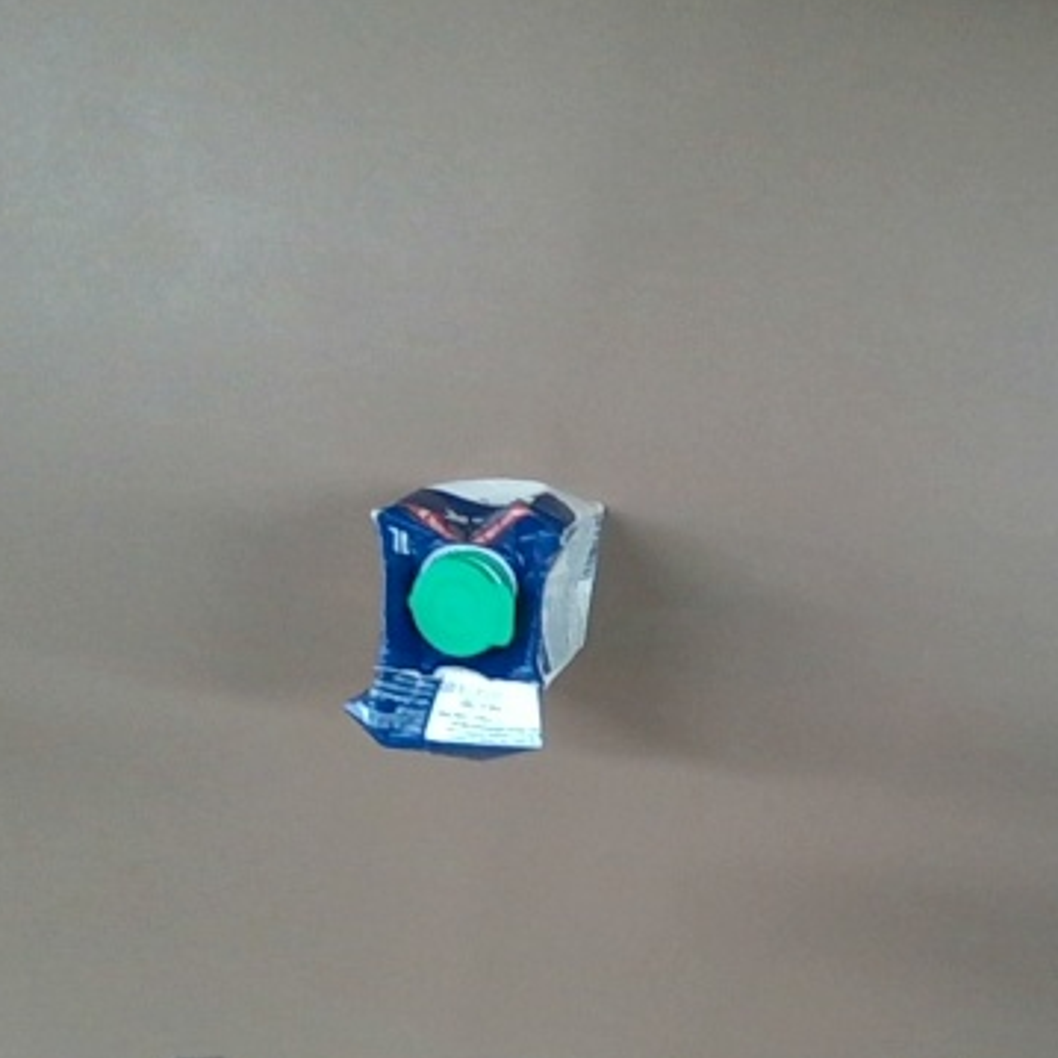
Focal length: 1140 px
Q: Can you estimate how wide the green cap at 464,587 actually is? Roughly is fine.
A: 3cm
